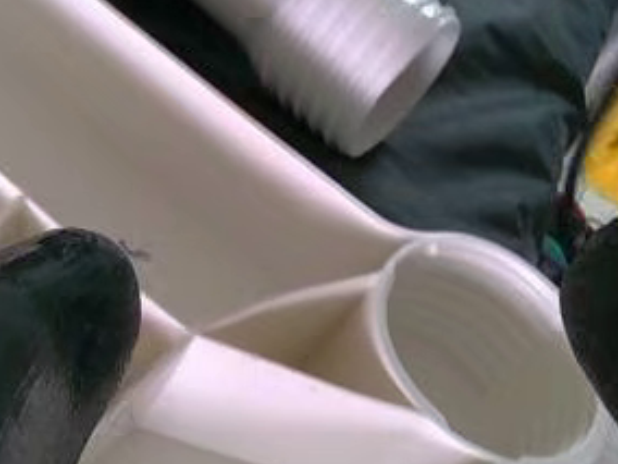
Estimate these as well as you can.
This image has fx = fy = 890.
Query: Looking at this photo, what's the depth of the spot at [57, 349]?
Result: 7.8 cm
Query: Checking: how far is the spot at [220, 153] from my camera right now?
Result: 20.2 cm
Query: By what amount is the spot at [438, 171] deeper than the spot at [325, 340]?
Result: 11.4 cm
